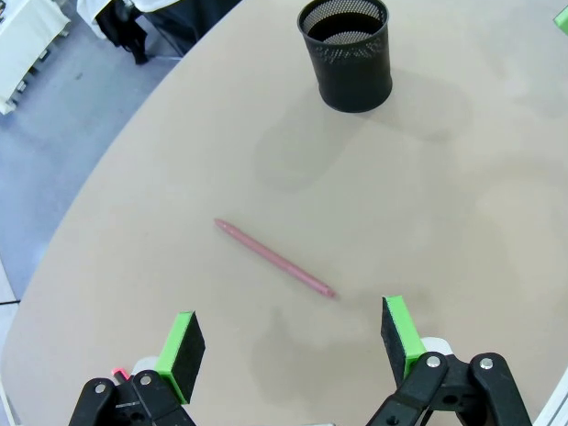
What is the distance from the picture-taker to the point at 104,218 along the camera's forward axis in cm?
39.3

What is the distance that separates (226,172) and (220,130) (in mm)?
58

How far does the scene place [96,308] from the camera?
35.3 cm

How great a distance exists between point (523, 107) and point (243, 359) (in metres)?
0.39

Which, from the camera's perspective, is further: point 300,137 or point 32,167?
point 32,167

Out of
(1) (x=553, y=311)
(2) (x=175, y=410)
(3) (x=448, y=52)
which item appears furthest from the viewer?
(3) (x=448, y=52)

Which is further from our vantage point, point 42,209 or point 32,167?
point 32,167

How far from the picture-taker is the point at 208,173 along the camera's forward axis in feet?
1.20

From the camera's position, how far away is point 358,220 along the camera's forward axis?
0.30m

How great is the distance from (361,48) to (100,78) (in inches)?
101.43

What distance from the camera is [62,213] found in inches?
71.02

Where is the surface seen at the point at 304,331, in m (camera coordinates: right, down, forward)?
(0.018, 0.105, 0.282)

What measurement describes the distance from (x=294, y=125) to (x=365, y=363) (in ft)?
0.82

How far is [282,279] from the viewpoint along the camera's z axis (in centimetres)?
30.4

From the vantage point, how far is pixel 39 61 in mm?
2733

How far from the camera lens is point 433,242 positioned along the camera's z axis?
275 millimetres

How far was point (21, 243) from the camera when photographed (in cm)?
187.8

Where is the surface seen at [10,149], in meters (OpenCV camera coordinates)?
(-2.626, -0.627, 2.383)

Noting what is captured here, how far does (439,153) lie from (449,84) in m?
0.09

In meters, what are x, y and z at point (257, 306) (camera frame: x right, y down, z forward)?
(-0.025, 0.087, 0.302)

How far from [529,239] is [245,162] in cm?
29.9

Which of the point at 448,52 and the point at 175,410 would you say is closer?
the point at 175,410

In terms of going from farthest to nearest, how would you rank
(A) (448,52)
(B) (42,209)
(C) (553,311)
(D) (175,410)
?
1. (B) (42,209)
2. (A) (448,52)
3. (C) (553,311)
4. (D) (175,410)
